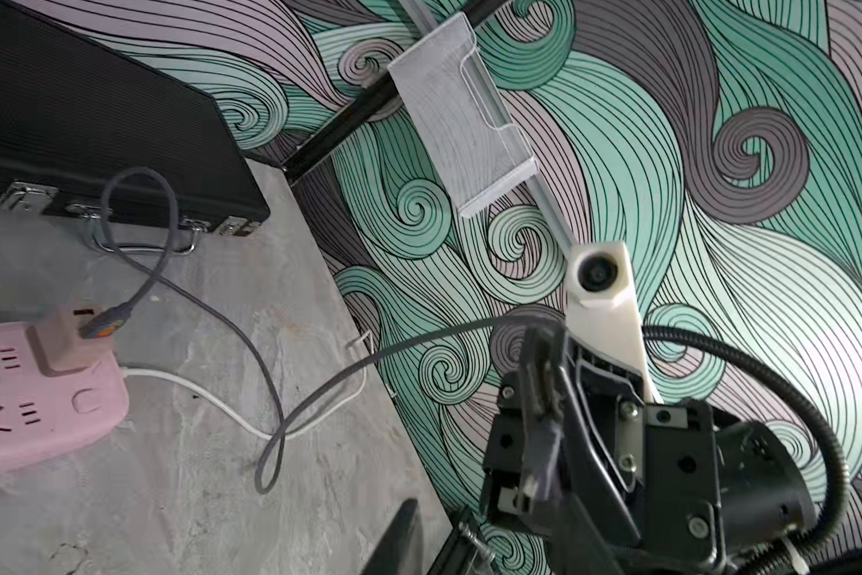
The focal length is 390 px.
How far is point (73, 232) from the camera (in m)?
0.387
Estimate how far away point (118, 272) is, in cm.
40.6
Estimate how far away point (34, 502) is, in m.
0.280
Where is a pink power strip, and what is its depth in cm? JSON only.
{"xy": [58, 416], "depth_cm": 29.0}
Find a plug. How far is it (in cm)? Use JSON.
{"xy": [66, 351], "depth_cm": 28.5}
